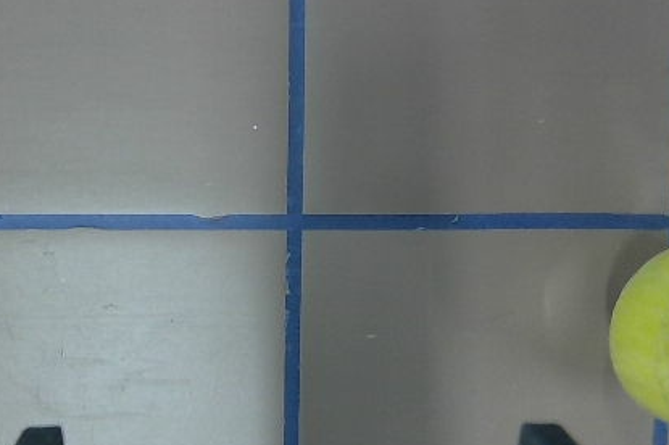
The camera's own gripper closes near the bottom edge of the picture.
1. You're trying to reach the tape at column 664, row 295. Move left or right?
right
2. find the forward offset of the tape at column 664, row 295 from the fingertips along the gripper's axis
around 11 in
